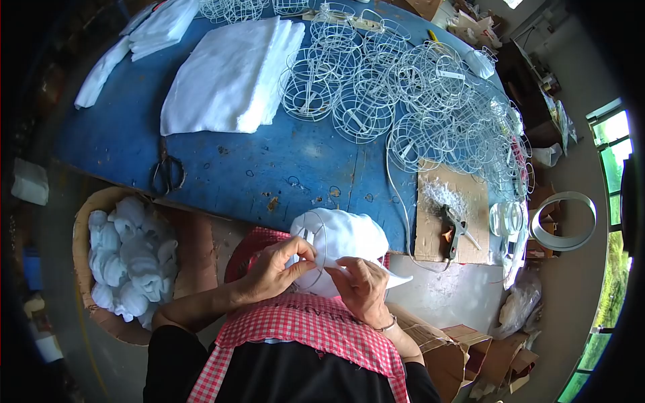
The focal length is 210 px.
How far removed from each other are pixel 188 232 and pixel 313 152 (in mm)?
617

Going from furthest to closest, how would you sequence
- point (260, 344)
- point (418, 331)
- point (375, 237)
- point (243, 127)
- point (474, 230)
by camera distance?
point (418, 331) → point (474, 230) → point (243, 127) → point (375, 237) → point (260, 344)

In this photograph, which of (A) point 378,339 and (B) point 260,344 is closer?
(B) point 260,344

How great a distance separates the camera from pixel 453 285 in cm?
114.5

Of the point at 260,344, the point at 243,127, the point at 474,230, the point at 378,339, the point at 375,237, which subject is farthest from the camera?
the point at 474,230

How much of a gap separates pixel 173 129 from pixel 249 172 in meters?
0.22

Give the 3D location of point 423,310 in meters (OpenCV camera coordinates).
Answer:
(0.676, 0.697, 1.106)

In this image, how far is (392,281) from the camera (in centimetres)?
36.3

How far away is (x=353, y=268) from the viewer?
0.806 ft

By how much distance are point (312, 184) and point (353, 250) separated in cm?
20.2

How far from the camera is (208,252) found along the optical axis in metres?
0.91

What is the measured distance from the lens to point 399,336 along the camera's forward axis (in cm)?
29.1

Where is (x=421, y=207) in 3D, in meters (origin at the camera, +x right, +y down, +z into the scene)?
(0.252, 0.007, 0.470)

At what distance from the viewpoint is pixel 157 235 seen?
655 mm

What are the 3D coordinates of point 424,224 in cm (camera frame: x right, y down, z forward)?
(25.6, 4.7, 46.2)

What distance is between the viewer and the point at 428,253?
44.9cm

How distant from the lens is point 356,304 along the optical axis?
252mm

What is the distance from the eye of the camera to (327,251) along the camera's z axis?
0.898 ft

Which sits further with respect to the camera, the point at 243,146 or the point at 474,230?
the point at 474,230

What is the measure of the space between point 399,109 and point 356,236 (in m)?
0.41

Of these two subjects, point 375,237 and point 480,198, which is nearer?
point 375,237

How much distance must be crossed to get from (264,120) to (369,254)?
0.36m

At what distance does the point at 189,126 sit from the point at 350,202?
398 mm
